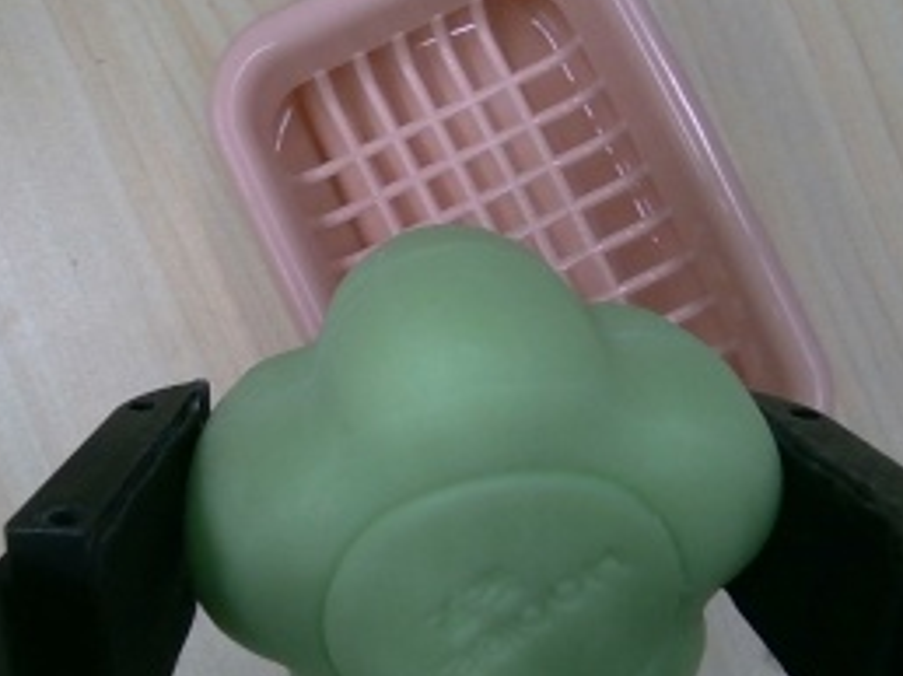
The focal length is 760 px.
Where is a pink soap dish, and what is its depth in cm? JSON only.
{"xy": [460, 92], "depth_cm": 16.0}
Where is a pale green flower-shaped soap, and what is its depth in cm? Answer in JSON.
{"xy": [484, 488], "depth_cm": 6.4}
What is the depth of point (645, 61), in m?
0.142
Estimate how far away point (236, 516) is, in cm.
7.1
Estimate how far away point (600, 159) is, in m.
0.157
